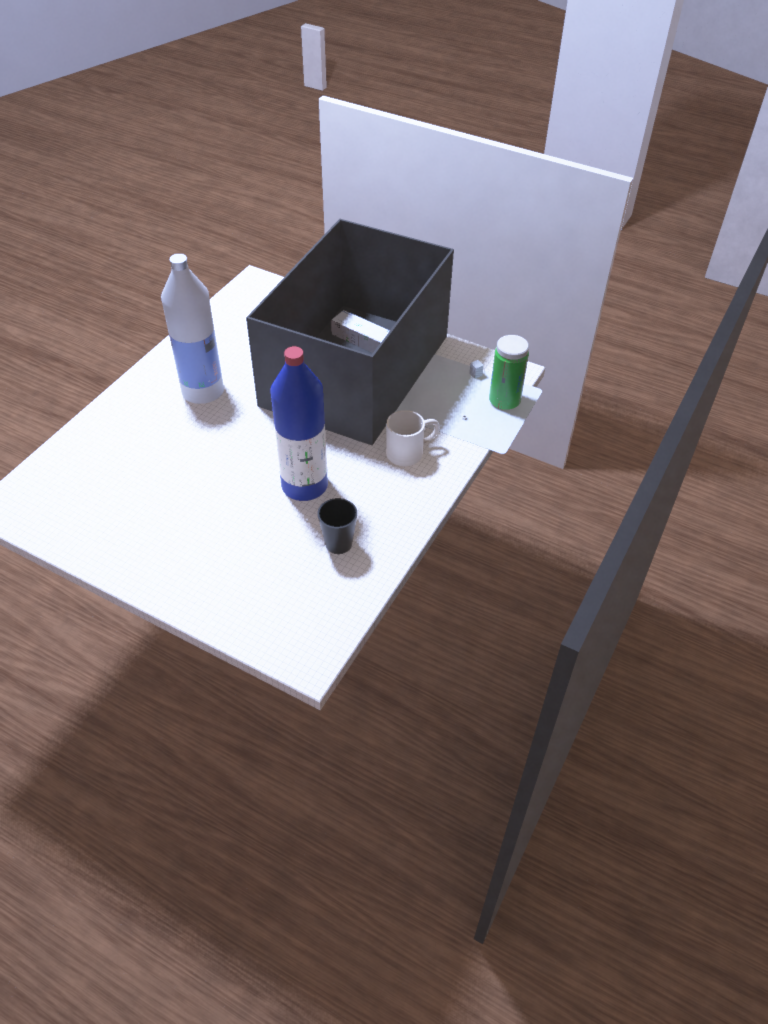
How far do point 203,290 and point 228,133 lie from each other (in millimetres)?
2592

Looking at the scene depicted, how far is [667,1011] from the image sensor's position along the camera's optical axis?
5.441 feet

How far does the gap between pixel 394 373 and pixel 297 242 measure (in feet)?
5.98

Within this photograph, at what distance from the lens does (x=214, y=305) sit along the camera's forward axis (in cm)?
202.8

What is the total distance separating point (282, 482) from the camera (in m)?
1.63

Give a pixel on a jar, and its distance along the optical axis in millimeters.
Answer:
(508, 372), 1726 millimeters

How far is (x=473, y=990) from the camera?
5.506 feet

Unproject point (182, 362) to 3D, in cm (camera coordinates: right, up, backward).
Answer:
(-39.3, 29.2, -173.5)

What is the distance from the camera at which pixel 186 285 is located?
1.62 m

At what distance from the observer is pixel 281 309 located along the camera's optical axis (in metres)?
1.75

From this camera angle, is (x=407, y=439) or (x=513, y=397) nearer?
(x=407, y=439)

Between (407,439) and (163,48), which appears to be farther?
(163,48)

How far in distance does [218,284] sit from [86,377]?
621mm

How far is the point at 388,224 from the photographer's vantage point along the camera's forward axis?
2.30m

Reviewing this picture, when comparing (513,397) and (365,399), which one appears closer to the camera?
(365,399)

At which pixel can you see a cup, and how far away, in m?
(337,517), 1.559 m

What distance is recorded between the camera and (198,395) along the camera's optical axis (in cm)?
179.3

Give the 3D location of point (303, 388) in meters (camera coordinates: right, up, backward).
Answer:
(-0.132, 0.202, -1.456)

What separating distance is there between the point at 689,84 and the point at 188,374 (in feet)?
11.82
